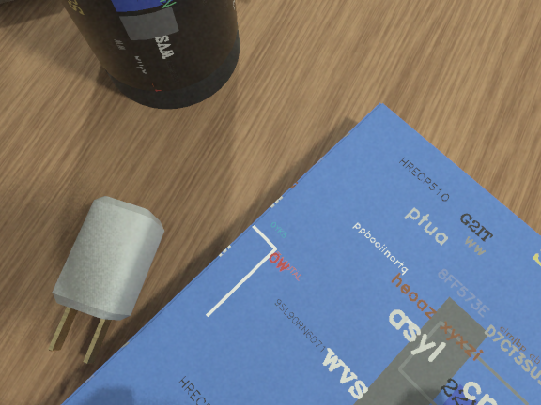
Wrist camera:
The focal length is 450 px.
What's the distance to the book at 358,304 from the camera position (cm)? 14.4
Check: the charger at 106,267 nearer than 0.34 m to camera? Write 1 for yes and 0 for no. 1
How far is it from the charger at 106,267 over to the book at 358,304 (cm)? 8.2
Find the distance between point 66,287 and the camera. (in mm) 143
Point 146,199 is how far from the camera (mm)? 178
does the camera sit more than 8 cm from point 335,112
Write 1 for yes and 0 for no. 1
